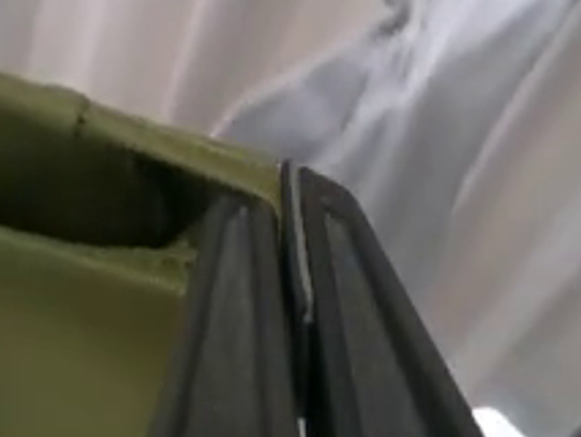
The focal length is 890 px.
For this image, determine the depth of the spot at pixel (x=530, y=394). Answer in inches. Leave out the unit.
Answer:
55.3
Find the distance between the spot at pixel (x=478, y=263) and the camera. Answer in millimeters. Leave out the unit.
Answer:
1314
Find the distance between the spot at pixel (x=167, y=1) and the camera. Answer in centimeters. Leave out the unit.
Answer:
130.0
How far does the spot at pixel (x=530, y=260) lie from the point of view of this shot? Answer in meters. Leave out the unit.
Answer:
1.273
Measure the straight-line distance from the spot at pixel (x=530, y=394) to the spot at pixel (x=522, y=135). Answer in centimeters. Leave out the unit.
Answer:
44.8
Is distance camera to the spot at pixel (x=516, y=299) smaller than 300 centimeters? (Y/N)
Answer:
Y
